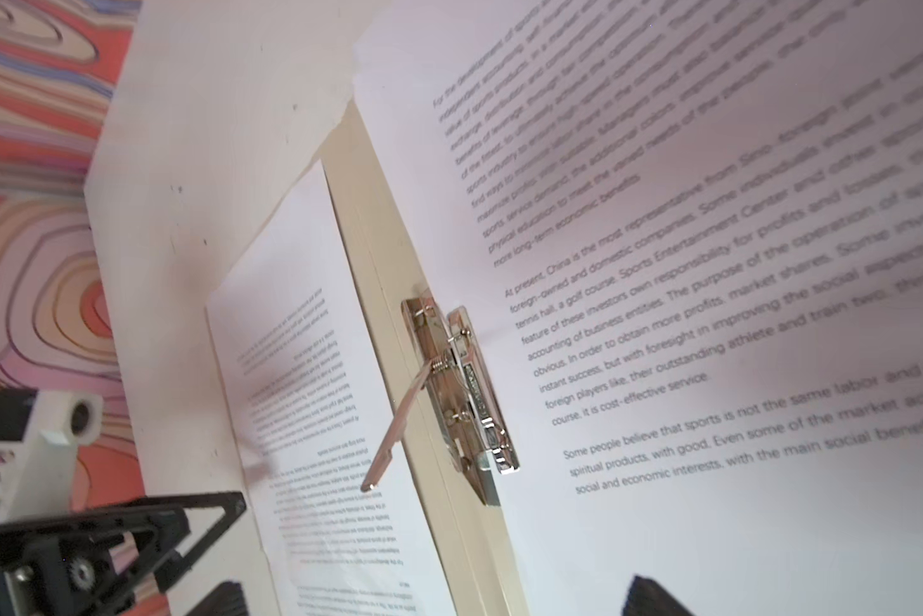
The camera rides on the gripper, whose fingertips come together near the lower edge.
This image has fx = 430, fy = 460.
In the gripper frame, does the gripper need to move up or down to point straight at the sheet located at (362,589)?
Move the gripper down.
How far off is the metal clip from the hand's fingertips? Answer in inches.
4.7 in from the fingertips.
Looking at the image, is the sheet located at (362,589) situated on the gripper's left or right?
Easy: left.
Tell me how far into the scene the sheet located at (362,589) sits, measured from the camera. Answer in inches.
It's about 11.0 in away.
